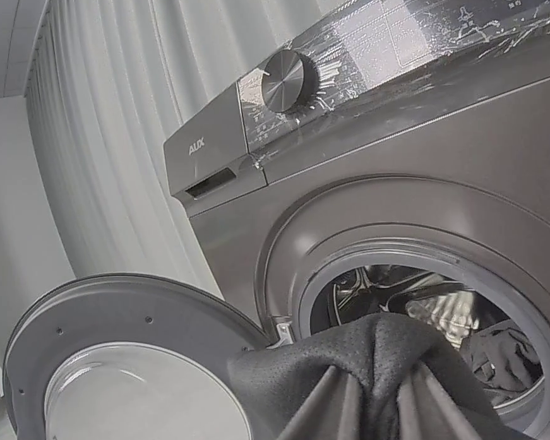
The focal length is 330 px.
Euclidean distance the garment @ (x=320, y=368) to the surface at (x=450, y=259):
21.3 cm
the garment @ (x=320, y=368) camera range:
8.9 cm
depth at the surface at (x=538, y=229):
19.3 cm
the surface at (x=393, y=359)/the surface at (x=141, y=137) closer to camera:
The surface at (x=393, y=359)
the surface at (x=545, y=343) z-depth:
21.4 cm
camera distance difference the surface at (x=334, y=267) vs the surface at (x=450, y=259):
9.7 cm
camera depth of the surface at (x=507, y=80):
17.1 cm
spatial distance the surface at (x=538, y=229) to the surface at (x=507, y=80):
11.6 cm
